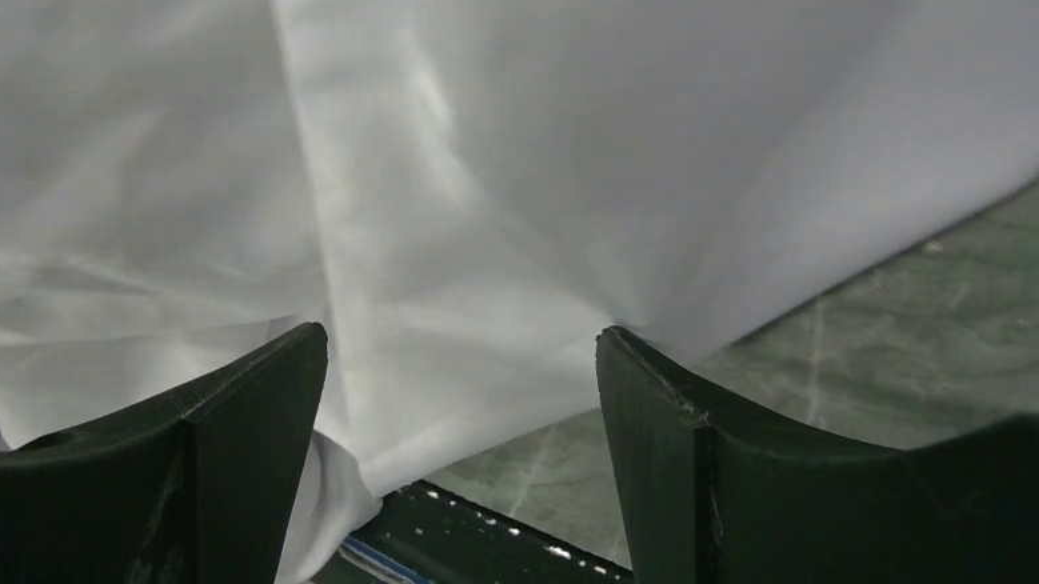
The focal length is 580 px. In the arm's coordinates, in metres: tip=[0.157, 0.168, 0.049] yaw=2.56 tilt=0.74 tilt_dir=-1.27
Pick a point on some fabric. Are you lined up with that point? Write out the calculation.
Fabric: pixel (471, 150)
Spot straight below the gripper: (484, 317)
Error right in the picture ~ 0.000 m
Error up in the picture ~ 0.047 m
Picture right, in the arm's axes = (cos(yaw), sin(yaw)) = (cos(2.56), sin(2.56)) = (-0.836, 0.549)
Picture up, in the arm's axes = (-sin(yaw), cos(yaw)) = (-0.549, -0.836)
Move = error right * picture right + error up * picture up = 0.000 * (-0.836, 0.549) + 0.047 * (-0.549, -0.836) = (-0.026, -0.039) m
New position = tip + move = (0.157, 0.168) + (-0.026, -0.039) = (0.131, 0.129) m
Length of the move = sqrt((-0.026)**2 + (-0.039)**2) = 0.047 m
Lined up (within 0.02 m)? 0.047 >= 0.02, so no
